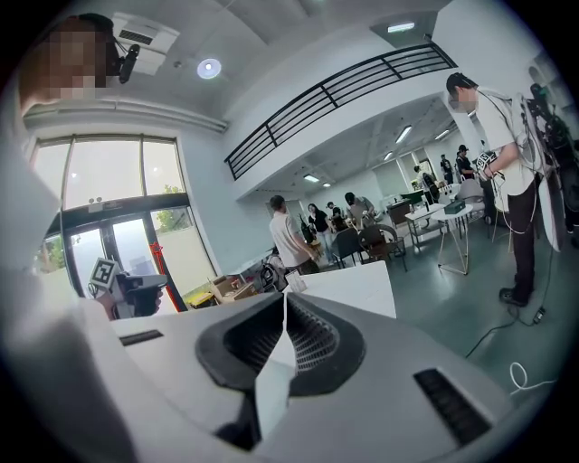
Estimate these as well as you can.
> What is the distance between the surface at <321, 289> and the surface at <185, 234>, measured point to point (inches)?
Around 121.4 in.
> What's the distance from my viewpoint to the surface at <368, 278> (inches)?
Around 26.2 in.
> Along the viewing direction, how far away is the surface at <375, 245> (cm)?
Around 190.3 cm.
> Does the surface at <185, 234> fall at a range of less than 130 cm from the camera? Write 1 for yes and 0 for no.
0
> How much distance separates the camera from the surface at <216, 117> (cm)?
Around 324.7 cm.
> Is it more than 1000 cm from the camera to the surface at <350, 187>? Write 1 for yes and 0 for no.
0
